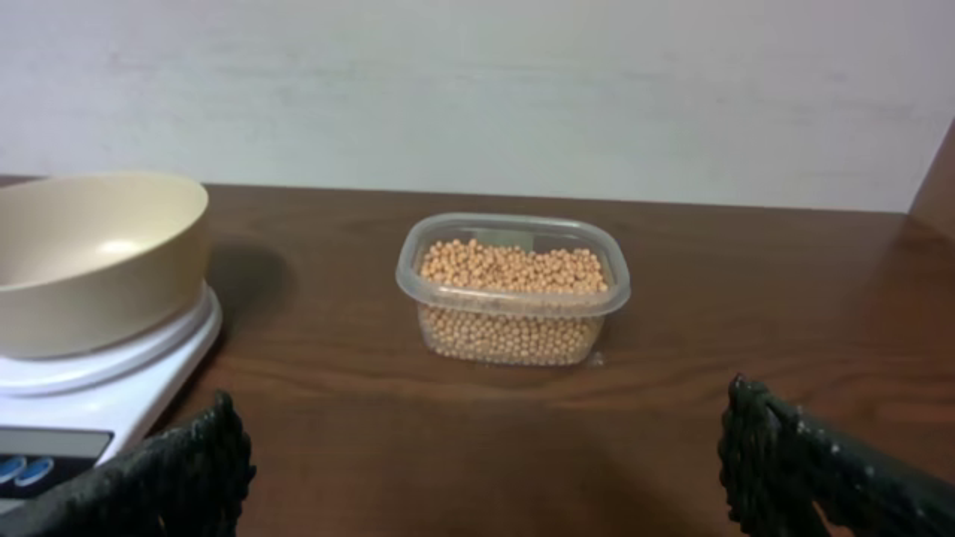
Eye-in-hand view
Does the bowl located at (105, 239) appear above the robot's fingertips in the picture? yes
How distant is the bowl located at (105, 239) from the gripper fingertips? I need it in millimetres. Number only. 403
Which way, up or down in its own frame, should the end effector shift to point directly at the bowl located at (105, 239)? down
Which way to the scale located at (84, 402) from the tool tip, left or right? left
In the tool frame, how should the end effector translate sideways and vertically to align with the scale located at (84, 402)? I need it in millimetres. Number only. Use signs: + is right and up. (-230, -119)
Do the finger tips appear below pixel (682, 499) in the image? no
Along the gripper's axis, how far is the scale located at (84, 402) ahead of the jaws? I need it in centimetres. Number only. 15.0
